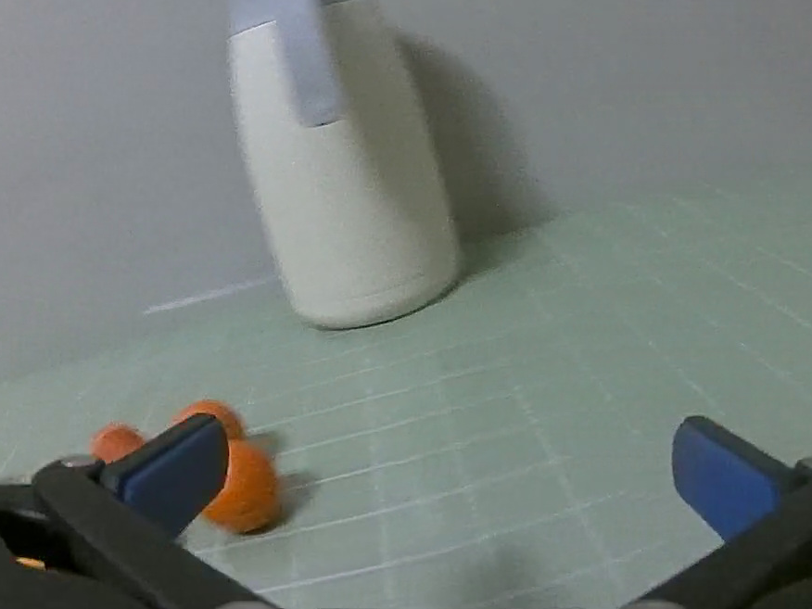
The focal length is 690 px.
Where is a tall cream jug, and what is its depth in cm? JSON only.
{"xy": [337, 149], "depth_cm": 41.6}
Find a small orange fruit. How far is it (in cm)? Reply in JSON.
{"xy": [245, 505], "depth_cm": 25.8}
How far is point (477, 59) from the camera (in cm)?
54.7
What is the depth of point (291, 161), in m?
0.420
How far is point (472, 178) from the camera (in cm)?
57.1
